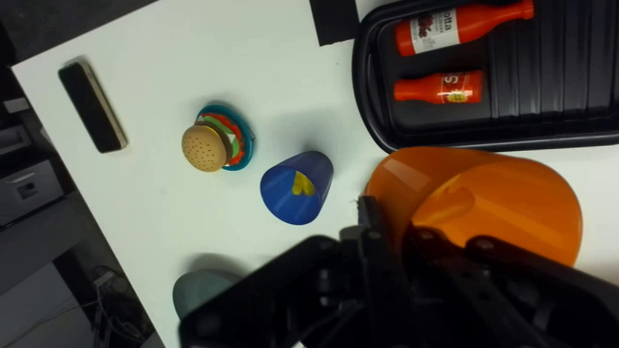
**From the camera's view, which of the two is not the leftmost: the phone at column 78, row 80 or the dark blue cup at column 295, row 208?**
the dark blue cup

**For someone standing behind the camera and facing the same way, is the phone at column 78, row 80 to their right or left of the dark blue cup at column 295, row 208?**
left

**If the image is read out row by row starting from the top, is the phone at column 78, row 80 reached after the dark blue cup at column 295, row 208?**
no

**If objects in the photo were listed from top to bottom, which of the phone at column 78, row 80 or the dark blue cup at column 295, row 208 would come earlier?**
the phone

